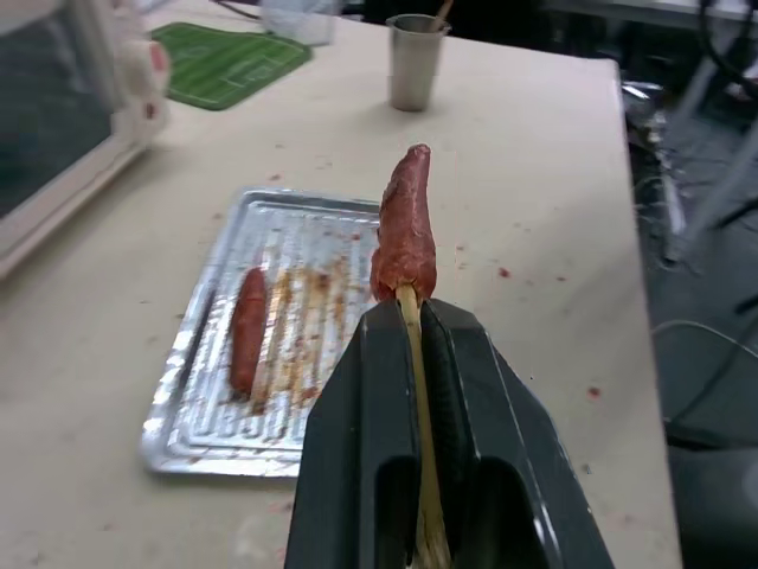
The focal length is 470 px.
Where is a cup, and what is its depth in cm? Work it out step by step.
Location: (415, 62)
Edges: (390, 63), (438, 62)
Apparent span = sqrt((438 - 390)**2 + (63 - 62)**2) = 48 px
True span ~ 5.1 cm
Depth = focal length * true span / apparent span = 470 * 5.1 / 48 = 49.9 cm
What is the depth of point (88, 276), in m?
0.306
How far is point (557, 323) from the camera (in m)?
0.297
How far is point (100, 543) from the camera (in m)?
0.196
